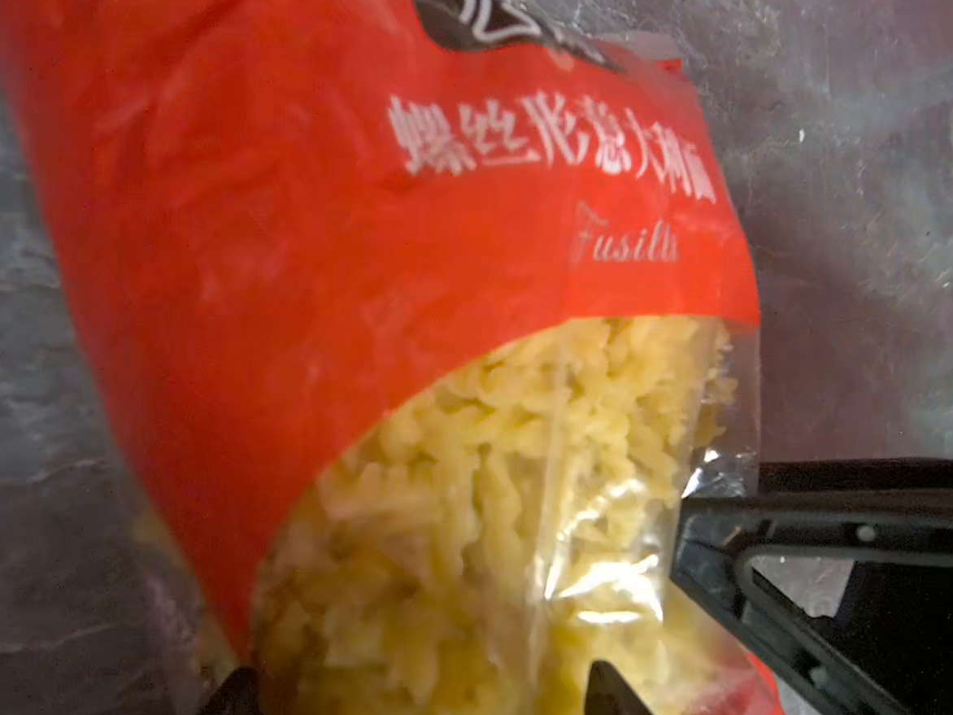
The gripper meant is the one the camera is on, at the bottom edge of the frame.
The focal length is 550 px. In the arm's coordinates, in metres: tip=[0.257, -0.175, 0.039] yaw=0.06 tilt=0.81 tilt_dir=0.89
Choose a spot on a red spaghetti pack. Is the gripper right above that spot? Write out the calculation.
Red spaghetti pack: pixel (393, 221)
Where the gripper would land: (418, 700)
Error right in the image ≈ -0.015 m
Error up in the image ≈ 0.071 m
Image right, in the arm's axes = (cos(yaw), sin(yaw)) = (cos(0.06), sin(0.06)) = (0.998, 0.060)
Image up, in the arm's axes = (-sin(yaw), cos(yaw)) = (-0.060, 0.998)
Move = error right · image right + error up · image up = -0.015 · (0.998, 0.060) + 0.071 · (-0.060, 0.998) = (-0.019, 0.070) m
New position = tip + move = (0.257, -0.175) + (-0.019, 0.070) = (0.238, -0.105) m
Distance to move = √((-0.019)² + 0.070²) = 0.073 m
Lined up (within 0.02 m)? 0.073 ≥ 0.02, so no
